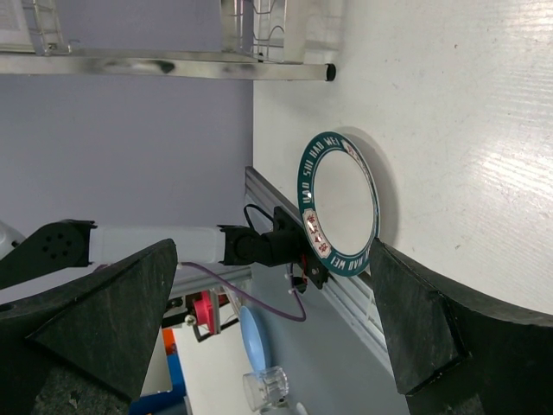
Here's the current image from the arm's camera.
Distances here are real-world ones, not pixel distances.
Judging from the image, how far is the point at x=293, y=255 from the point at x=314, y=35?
~35.4 cm.
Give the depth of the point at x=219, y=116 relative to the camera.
~77.2 cm.
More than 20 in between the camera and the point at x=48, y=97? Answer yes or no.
Yes.
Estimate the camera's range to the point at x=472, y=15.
~27.5 cm.
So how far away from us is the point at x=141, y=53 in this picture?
~52.8 cm.
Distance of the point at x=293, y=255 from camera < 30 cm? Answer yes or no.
No.
